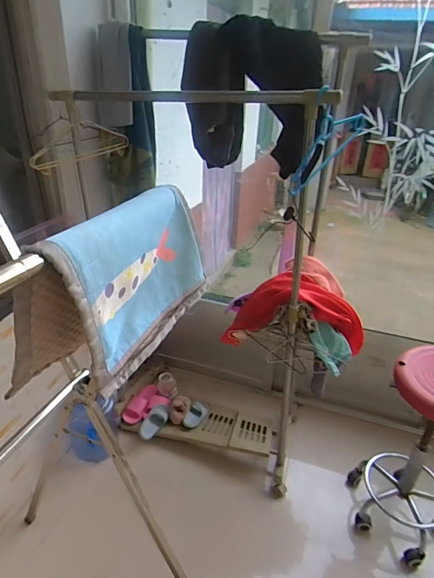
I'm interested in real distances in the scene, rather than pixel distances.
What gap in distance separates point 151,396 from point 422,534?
137.2 cm

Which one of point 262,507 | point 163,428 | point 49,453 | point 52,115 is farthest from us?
point 262,507

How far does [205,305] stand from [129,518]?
3.694 ft

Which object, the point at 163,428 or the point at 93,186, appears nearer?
the point at 93,186

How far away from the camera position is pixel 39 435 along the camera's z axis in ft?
5.050

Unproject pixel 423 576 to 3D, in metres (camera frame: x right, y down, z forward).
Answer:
(0.843, 1.175, 1.512)

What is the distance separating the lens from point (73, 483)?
1629 millimetres

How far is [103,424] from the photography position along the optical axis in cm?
111.1

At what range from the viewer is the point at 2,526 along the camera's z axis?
4.581ft

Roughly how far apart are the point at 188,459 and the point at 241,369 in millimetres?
565

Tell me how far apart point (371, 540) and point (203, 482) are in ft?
2.778

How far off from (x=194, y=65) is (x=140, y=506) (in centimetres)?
148.8

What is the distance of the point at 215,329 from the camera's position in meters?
2.190

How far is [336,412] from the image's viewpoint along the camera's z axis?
2.222 meters

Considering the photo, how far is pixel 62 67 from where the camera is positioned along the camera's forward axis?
4.437 feet

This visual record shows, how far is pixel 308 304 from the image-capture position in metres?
1.257

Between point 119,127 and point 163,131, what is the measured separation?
33.6 centimetres

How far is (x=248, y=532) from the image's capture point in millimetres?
2076

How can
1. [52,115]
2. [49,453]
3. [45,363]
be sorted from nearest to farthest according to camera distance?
[45,363] < [52,115] < [49,453]

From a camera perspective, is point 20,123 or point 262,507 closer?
point 20,123

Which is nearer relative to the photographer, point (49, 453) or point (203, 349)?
point (49, 453)

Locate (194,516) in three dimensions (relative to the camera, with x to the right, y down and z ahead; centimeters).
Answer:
(-12.4, 126.8, 206.2)

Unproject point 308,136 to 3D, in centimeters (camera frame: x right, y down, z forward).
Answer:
(24.6, -40.9, 99.4)
